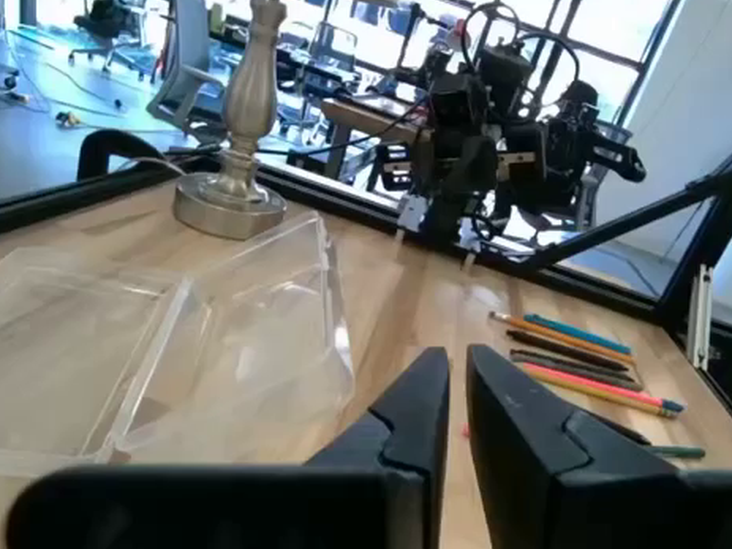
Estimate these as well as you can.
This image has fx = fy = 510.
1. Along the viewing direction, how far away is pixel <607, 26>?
About 3.546 meters
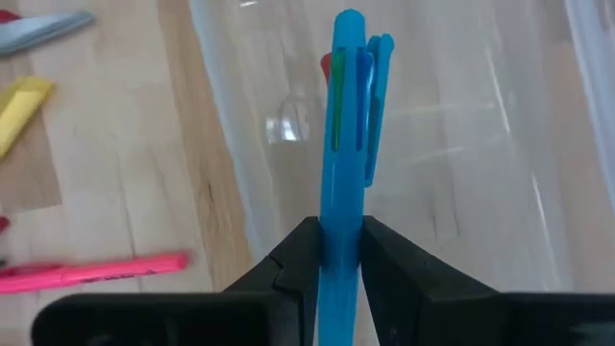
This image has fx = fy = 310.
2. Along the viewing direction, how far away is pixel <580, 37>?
About 0.130 meters
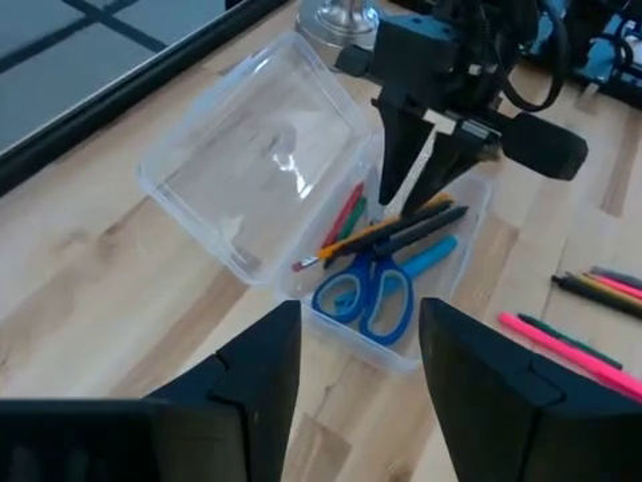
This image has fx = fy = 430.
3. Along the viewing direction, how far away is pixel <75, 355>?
About 0.308 meters
